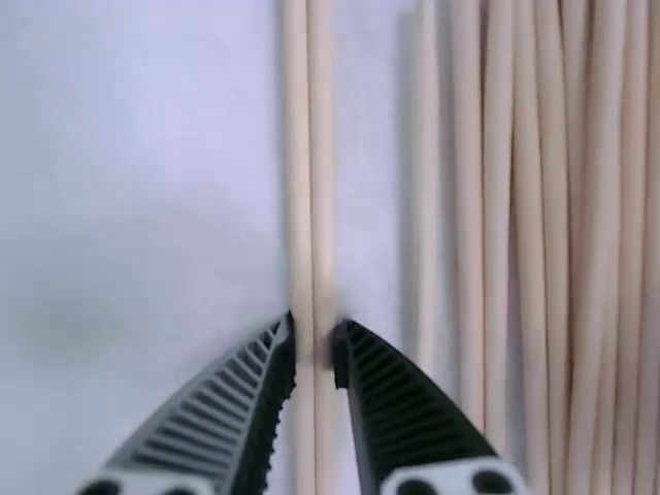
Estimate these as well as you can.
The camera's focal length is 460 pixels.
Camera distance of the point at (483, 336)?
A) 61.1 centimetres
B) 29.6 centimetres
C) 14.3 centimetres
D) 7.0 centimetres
C

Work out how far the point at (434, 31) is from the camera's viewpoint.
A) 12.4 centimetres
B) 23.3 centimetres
A

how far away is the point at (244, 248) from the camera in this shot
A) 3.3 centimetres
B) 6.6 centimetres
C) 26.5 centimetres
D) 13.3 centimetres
D

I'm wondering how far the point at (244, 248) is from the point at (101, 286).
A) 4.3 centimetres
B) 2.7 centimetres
A

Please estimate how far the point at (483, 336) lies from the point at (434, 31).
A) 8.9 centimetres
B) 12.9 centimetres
A

